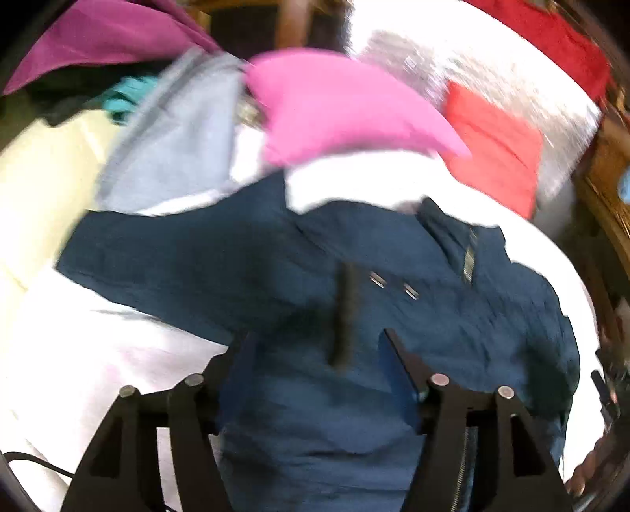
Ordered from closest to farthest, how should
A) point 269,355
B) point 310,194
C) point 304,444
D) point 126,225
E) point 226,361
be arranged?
point 226,361 → point 304,444 → point 269,355 → point 126,225 → point 310,194

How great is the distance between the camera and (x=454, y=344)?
21.3cm

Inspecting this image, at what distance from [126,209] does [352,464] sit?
432 mm

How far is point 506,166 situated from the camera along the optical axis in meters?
0.482

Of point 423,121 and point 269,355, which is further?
point 423,121

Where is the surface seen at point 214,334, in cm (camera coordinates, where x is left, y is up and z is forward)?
(8.0, -5.2, 17.2)

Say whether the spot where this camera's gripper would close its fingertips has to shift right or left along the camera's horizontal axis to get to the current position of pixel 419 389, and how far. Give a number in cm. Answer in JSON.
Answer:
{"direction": "right", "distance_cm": 3.5}

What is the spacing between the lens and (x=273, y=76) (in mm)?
270

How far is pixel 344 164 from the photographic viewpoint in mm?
371

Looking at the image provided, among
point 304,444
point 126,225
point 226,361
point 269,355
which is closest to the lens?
point 226,361

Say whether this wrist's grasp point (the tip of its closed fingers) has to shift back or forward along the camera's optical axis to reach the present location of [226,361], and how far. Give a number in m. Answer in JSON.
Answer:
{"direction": "back", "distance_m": 0.047}

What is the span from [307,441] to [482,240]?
329 mm

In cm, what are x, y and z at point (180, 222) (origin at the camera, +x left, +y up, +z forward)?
(15.8, 5.3, 24.5)

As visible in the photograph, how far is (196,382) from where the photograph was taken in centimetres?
7.0

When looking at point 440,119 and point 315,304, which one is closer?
point 315,304

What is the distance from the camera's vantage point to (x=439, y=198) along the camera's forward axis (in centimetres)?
38.6

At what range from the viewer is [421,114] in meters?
0.286

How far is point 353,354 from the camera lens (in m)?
0.187

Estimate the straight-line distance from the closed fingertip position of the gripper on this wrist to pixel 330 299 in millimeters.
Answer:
92

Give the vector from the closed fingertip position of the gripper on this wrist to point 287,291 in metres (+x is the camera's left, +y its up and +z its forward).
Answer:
(0.024, 0.016, 0.065)

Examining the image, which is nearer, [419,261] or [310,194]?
[419,261]

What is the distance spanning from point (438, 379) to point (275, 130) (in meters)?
0.296

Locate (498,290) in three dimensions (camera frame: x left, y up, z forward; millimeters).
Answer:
(-257, -31, 268)

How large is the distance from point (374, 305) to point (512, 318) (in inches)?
8.24

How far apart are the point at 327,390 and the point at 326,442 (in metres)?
0.045

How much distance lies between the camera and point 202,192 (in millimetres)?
337

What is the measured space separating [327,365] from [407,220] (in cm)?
23.2
